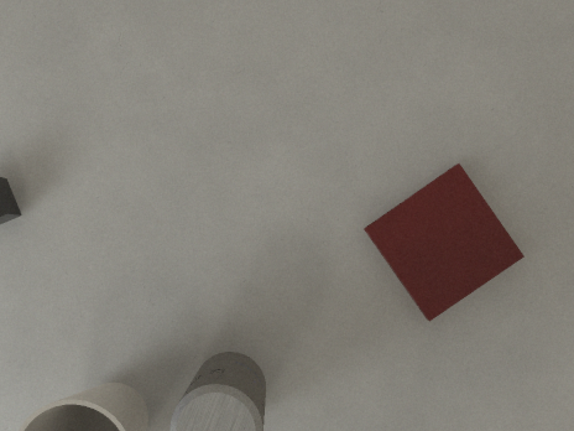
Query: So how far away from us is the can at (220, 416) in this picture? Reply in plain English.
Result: The depth is 0.406 m.
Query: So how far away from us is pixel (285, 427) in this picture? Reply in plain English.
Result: The depth is 0.539 m.
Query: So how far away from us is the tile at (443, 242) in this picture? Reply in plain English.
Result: The depth is 0.537 m.
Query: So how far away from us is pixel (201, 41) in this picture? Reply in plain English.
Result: The depth is 0.549 m.
